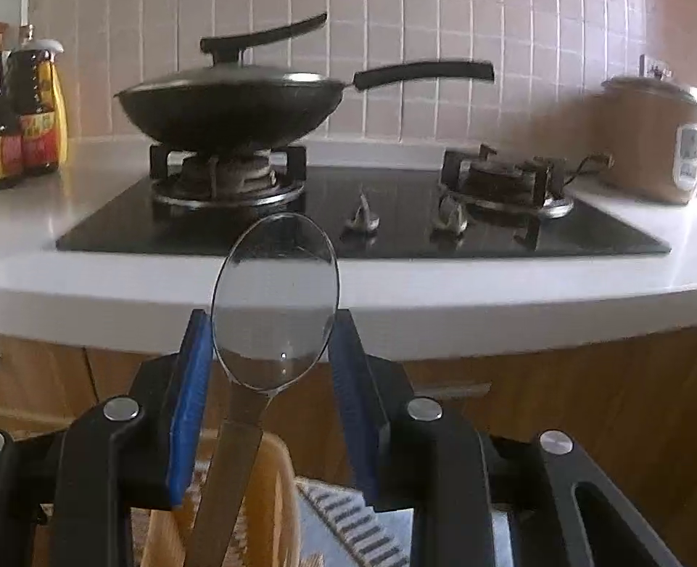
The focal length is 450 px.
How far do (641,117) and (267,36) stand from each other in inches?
29.24

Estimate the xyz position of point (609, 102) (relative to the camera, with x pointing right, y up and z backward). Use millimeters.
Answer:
(593, 361, -803)

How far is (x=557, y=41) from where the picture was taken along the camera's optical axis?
0.817 meters

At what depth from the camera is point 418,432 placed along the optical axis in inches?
3.17

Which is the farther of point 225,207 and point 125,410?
point 225,207

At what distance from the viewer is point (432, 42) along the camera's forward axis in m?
0.796

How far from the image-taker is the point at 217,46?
51.7cm

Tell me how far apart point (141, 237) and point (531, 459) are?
0.436 meters

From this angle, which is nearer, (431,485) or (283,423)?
(431,485)

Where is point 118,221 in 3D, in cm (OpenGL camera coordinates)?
(-26.0, 6.6, -45.7)

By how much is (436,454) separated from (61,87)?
99.2cm

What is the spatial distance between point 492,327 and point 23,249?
460mm

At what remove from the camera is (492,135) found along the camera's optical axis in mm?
894

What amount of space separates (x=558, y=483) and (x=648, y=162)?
92.4cm

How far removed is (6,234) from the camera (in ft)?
1.313

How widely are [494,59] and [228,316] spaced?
0.913m

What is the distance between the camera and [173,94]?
0.430m

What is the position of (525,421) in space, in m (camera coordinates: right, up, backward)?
(0.198, -0.155, -0.451)

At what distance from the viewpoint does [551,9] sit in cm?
78.4

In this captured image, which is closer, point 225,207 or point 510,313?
point 510,313

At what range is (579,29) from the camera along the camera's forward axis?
0.807 meters

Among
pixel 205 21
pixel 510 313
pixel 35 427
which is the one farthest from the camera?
pixel 205 21

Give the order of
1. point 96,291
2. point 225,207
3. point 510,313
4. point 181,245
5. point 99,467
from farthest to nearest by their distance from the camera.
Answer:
point 225,207
point 181,245
point 510,313
point 96,291
point 99,467
